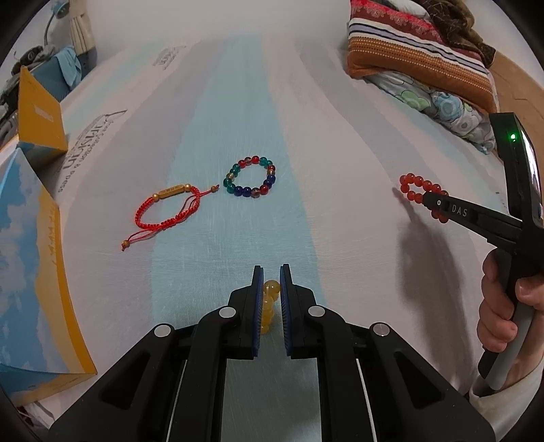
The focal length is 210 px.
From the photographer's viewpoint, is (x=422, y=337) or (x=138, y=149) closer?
(x=422, y=337)

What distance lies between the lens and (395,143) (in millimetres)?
350

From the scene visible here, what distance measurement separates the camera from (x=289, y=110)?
35.9cm

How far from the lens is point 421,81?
491 millimetres

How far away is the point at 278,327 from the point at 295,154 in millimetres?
217

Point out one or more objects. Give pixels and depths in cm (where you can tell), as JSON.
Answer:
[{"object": "bed", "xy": [237, 102], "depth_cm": 36.2}, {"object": "red cord bracelet", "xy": [166, 210]}, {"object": "yellow bead bracelet", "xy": [268, 302]}, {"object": "red bead bracelet", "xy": [413, 180]}]

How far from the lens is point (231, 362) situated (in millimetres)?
134

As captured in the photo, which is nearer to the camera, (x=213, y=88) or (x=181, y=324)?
(x=181, y=324)

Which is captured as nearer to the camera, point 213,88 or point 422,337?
point 422,337

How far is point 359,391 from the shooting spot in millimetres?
38

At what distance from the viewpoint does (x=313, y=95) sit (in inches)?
17.06

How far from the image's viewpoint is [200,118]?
0.31 m

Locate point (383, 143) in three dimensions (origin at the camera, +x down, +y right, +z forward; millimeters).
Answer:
(-153, 216, 336)

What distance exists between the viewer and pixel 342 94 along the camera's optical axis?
477mm

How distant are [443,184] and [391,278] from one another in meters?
0.28

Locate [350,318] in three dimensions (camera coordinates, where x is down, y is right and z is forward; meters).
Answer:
(0.085, 0.071, 0.162)

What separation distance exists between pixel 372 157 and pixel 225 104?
28.5 cm

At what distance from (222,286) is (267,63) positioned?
0.70 meters
